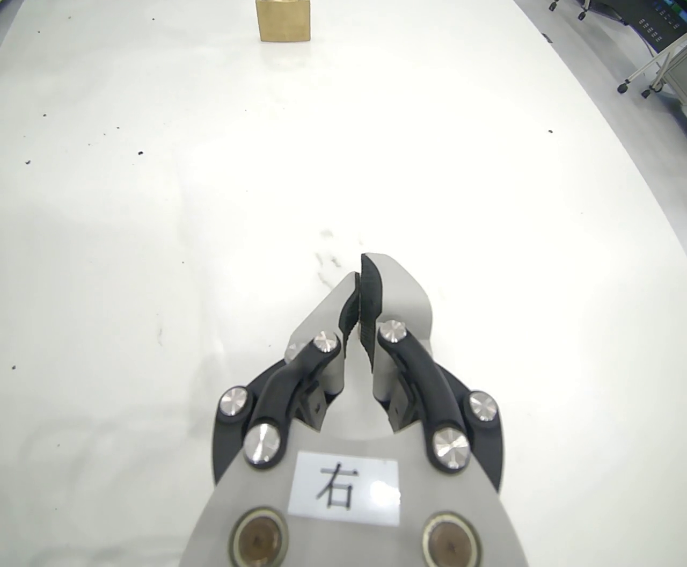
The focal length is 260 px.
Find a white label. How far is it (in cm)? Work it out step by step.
Location: (333, 487)
Edge pixels: (292, 483), (399, 493)
Size in the image = sqrt((399 - 292)^2 + (493 - 483)^2) = 107 px
Actual size ≈ 2.2 cm
Depth = focal length * actual size / size in the image = 260 * 2.2 / 107 = 5.3 cm
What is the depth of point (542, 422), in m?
0.138
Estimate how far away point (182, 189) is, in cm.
15.6
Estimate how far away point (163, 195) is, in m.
0.153
